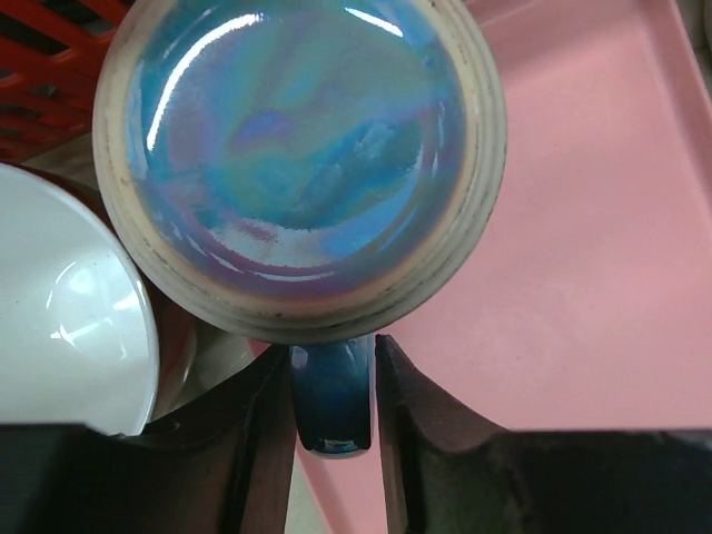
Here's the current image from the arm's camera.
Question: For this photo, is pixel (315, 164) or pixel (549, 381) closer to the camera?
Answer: Pixel (315, 164).

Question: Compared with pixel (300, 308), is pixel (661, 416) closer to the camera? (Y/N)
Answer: N.

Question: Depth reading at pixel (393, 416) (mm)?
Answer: 83 mm.

